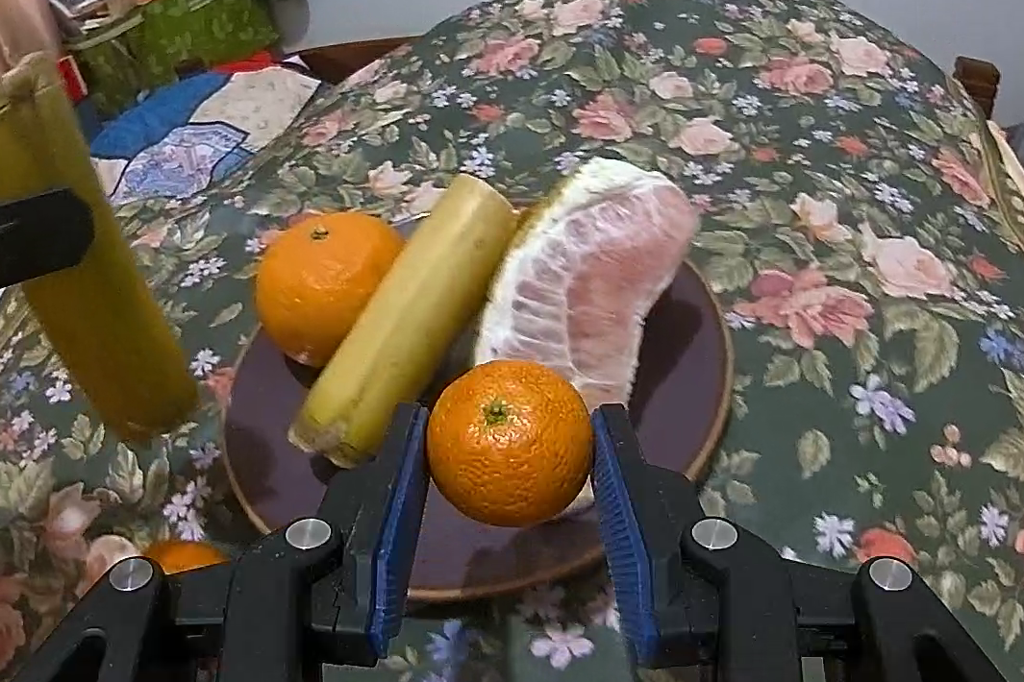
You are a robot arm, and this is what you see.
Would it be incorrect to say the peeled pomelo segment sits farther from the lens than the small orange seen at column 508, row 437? No.
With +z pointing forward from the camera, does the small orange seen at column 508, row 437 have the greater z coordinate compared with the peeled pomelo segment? No.
